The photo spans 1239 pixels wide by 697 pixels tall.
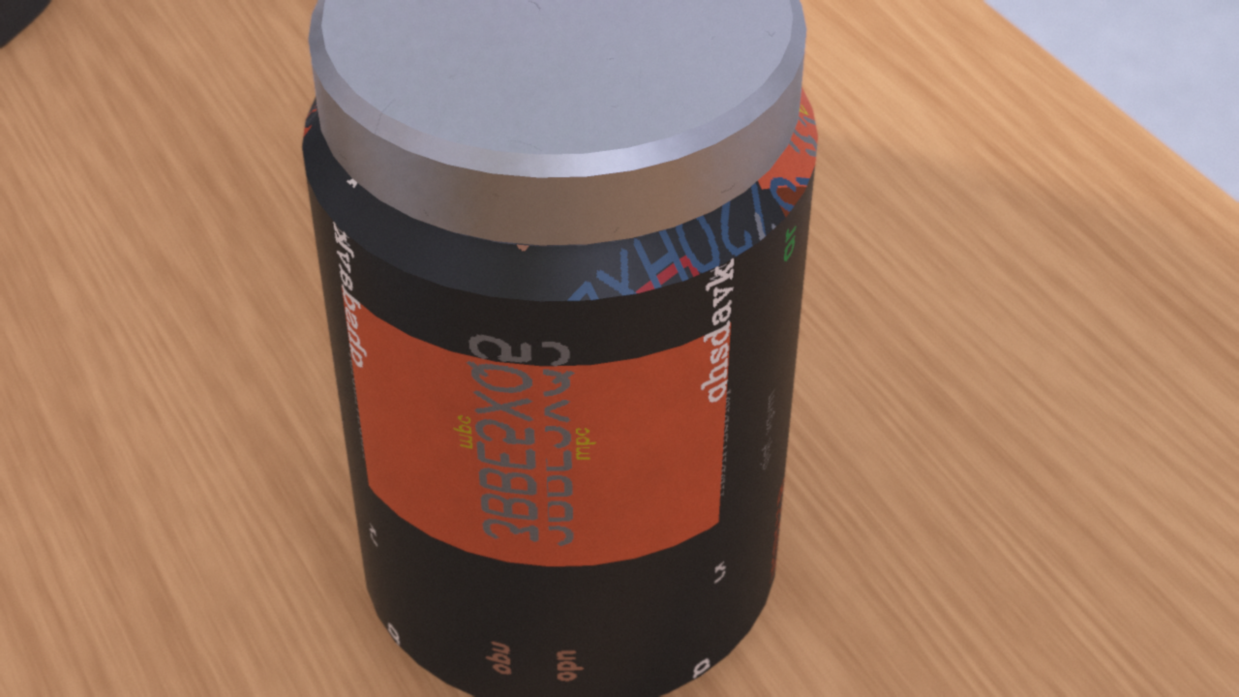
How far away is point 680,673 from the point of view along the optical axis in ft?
0.989

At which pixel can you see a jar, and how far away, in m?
[563,323], 0.240 m

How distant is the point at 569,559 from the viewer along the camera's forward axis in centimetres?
27.3

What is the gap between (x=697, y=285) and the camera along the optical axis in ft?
0.794

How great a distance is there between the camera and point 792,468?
0.348 metres

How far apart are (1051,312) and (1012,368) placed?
2.0 cm

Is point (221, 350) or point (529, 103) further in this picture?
point (221, 350)

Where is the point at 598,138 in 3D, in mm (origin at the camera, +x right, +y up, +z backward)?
(-3, 26, -229)

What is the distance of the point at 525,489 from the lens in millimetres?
263

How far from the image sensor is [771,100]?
238 mm

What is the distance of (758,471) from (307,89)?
196 millimetres

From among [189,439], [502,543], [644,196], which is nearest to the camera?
[644,196]

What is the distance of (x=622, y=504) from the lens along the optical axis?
26.6cm

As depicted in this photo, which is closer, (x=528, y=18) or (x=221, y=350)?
(x=528, y=18)

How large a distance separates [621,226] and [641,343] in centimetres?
1.9

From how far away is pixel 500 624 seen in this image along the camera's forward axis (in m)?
0.286

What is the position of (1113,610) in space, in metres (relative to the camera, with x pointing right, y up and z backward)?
(0.087, -0.046, -0.324)

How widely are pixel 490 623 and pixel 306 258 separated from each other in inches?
5.08
